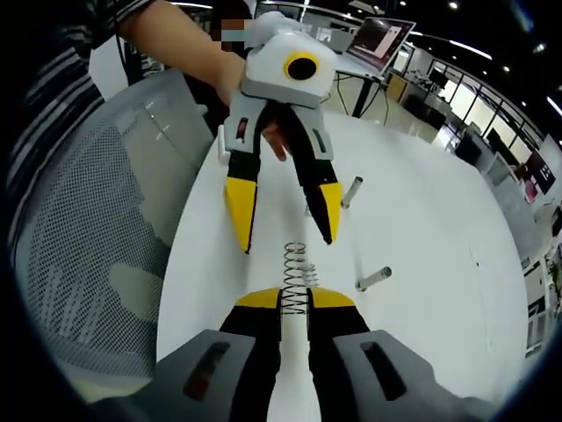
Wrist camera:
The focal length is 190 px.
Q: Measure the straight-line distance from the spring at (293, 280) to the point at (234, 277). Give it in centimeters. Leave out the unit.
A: 6.7
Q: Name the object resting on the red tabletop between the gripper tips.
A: The tabletop is actually white, and the object between the gripper tips is a coiled metal spring.
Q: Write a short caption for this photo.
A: Two grippers at work in an office
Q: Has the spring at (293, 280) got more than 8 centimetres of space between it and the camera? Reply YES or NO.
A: YES
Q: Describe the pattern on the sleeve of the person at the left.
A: Dark and light stripes
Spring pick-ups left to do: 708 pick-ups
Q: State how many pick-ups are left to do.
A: There are 708 pick-ups left to do.
